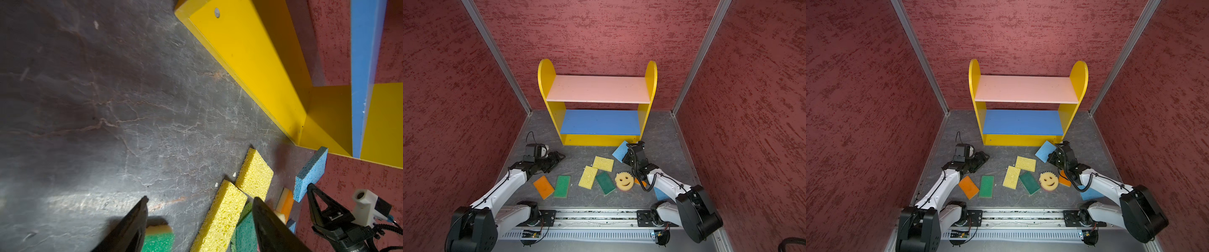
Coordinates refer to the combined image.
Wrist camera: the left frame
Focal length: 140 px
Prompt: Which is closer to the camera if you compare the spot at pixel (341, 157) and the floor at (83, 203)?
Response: the floor at (83, 203)

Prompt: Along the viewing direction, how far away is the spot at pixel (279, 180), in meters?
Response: approx. 0.420 m

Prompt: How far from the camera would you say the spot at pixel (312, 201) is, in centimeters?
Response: approx. 32.9 cm

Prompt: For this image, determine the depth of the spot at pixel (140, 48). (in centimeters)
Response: approx. 13.5 cm

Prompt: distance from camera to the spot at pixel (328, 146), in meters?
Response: approx. 0.407 m

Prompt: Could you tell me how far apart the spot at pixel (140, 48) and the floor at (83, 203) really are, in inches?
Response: approx. 5.5 in

